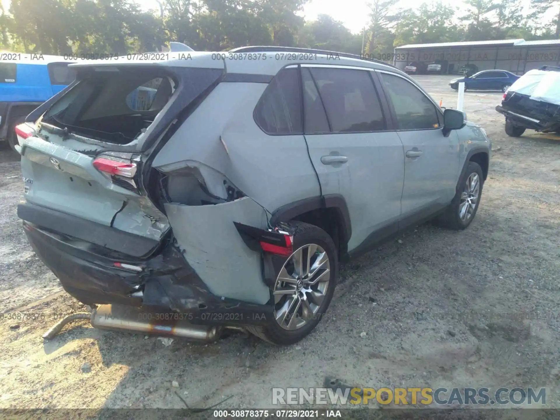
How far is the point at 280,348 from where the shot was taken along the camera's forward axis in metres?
2.99

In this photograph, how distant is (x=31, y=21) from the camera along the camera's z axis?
25.4m

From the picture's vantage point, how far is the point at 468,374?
2791 millimetres

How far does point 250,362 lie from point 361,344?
2.62 ft

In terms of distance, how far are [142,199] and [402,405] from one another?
6.33 ft

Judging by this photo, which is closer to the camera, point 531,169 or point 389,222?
point 389,222

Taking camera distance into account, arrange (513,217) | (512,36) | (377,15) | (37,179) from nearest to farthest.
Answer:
(37,179), (513,217), (512,36), (377,15)

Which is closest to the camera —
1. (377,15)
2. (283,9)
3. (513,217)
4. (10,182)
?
(513,217)

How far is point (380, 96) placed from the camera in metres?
3.60

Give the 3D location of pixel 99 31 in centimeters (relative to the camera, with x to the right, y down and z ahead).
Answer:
(-1160, -1142, 2745)

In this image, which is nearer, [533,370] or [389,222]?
[533,370]

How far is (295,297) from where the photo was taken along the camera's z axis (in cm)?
287

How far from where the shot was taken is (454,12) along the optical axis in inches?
2426

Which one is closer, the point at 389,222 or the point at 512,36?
the point at 389,222

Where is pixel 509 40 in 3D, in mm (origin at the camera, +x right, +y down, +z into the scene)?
(19469, -14309, 36250)

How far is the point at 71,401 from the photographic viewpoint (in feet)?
8.20

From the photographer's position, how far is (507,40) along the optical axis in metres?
36.7

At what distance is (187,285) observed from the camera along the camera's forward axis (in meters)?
2.37

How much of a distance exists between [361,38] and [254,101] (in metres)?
66.6

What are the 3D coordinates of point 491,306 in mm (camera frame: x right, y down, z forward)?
(1745, 800, 3531)

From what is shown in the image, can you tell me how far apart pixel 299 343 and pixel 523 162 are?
7.74 m

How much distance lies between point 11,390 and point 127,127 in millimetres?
1870

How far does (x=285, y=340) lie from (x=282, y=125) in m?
1.42
